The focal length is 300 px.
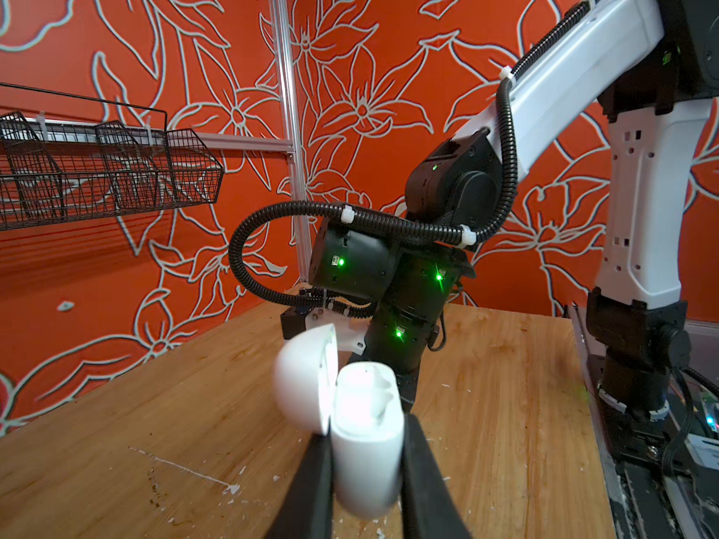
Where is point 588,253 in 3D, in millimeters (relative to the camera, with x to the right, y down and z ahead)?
(489, -32, 635)

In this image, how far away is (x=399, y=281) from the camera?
0.26m

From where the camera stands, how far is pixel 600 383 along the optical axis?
1.358 feet

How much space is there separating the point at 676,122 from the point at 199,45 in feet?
2.67

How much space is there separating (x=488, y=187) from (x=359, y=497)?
20.8cm

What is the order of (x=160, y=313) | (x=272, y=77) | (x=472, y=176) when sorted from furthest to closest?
(x=272, y=77), (x=160, y=313), (x=472, y=176)

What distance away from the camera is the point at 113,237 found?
55.8 centimetres

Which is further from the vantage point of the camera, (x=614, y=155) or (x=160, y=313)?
(x=160, y=313)

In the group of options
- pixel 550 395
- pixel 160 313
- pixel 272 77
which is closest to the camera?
pixel 550 395

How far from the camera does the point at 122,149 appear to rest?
53.5cm

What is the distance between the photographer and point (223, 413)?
442 millimetres

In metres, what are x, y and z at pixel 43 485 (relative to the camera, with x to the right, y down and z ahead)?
(-0.358, 0.229, 0.359)

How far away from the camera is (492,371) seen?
1.577 ft

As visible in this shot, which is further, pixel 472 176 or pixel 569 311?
pixel 569 311

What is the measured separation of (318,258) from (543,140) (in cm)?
20.5

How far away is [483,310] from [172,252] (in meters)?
0.69

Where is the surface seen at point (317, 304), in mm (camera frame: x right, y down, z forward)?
(-41, 32, 303)

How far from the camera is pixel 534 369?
0.47 metres

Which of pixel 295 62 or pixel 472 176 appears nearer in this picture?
pixel 472 176

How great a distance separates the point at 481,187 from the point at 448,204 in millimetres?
26

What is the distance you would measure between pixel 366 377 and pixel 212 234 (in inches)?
28.85

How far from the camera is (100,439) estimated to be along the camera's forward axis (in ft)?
1.36

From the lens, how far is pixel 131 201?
1.811ft
